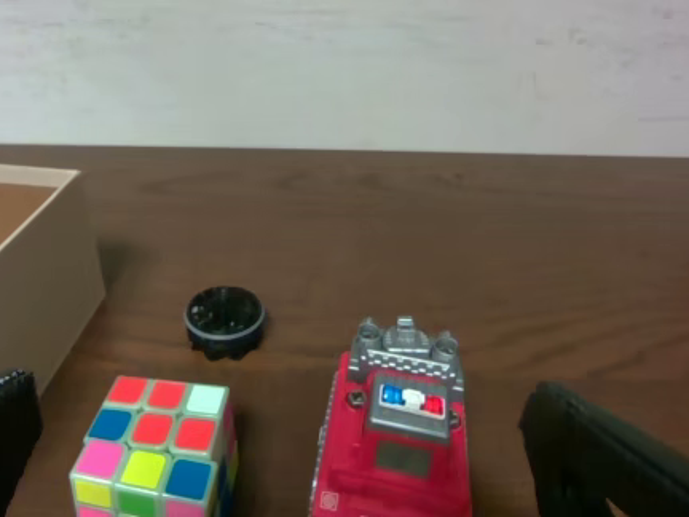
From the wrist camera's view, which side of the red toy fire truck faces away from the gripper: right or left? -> right
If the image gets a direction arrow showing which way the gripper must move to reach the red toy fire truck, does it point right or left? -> right
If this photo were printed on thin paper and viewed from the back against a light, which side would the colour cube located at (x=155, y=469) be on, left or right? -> right
